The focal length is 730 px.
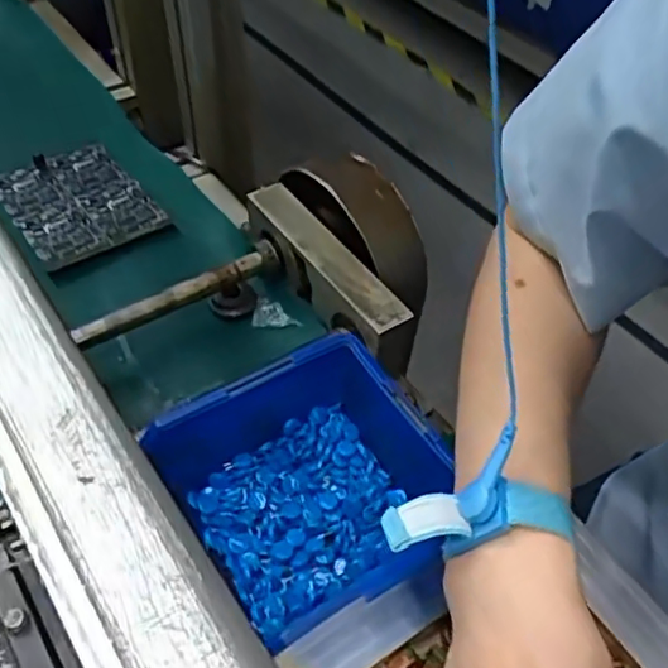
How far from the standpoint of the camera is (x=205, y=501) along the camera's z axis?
1.222 ft

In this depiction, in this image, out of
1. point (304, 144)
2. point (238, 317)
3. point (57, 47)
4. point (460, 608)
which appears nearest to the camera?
point (460, 608)

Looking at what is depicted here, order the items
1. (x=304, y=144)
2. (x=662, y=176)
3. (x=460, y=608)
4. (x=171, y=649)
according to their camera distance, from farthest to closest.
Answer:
(x=304, y=144) → (x=460, y=608) → (x=662, y=176) → (x=171, y=649)

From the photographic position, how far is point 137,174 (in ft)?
1.799

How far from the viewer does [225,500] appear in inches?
14.74

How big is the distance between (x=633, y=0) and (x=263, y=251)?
0.831ft

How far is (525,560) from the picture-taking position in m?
0.267

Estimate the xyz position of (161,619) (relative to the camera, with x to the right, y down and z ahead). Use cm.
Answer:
(-5.5, 9.1, 23.3)

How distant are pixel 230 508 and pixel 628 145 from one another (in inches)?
9.87

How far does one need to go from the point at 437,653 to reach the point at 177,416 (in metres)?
0.163

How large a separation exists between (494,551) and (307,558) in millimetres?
116

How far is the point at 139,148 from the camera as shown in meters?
0.570

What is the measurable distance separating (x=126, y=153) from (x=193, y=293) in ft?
0.603

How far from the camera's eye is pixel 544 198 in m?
0.329

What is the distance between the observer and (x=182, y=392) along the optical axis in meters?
0.429

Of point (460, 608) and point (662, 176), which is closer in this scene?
point (662, 176)

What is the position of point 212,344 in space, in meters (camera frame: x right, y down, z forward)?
(-0.076, 0.006, 0.455)

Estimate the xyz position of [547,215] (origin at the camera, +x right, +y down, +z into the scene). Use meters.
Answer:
(0.097, -0.054, 0.330)

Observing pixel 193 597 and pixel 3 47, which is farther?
pixel 3 47

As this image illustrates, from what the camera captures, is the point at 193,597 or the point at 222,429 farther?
the point at 222,429

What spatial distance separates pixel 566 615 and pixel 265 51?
0.966m

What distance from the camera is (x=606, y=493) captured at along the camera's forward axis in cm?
47.4

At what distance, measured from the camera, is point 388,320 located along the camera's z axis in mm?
403
